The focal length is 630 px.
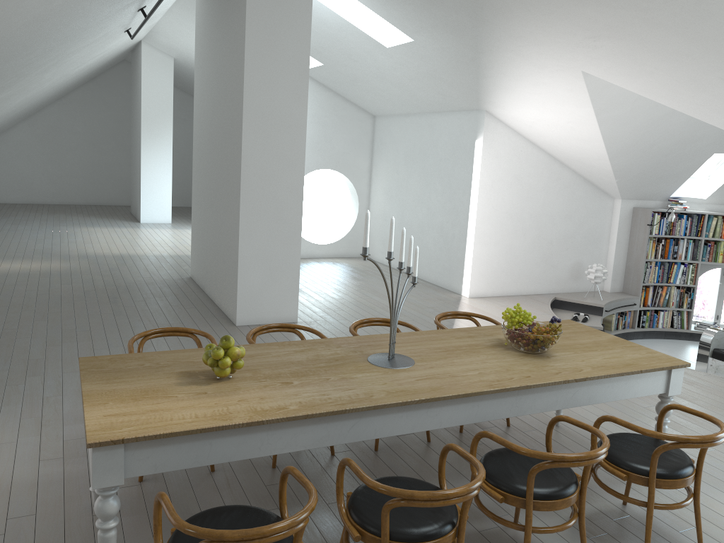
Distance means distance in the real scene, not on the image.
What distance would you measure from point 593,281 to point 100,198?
14.2m

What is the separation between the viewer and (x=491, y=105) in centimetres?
824

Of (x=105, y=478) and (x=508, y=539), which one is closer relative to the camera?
(x=105, y=478)

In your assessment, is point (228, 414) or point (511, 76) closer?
point (228, 414)

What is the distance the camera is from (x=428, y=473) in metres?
3.88

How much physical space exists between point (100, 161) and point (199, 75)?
10.8 meters

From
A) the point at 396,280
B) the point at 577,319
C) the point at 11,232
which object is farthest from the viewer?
the point at 11,232

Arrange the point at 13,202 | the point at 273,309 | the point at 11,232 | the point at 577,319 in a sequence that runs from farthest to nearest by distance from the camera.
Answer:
the point at 13,202 > the point at 11,232 > the point at 577,319 > the point at 273,309

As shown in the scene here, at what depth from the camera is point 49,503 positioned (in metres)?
3.31

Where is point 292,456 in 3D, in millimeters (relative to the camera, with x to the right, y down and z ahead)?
(-443, 1296, 3986)

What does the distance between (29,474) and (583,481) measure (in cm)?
301

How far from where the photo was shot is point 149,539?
3.06 m

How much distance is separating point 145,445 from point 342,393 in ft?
3.00

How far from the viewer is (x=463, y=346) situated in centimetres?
383

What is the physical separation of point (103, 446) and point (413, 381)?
1486mm

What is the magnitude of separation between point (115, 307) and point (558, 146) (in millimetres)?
6094

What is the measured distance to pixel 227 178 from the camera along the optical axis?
7079 millimetres

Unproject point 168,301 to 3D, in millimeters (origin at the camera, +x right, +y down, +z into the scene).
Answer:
(-2361, 597, 7653)

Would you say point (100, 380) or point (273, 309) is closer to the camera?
point (100, 380)

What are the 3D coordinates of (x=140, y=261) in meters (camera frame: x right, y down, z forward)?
(-3.57, 0.14, 10.09)

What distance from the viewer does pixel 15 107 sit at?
11.3 m

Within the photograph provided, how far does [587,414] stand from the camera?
16.3 feet

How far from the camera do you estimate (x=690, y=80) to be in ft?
17.9
